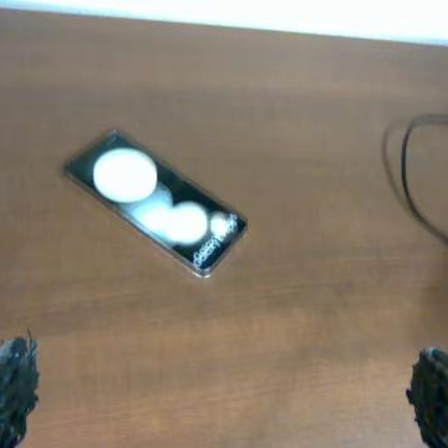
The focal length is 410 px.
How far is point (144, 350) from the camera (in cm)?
29.2
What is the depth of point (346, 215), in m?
0.404
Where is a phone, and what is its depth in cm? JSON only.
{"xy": [194, 225], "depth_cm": 35.8}
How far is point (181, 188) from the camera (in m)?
0.378
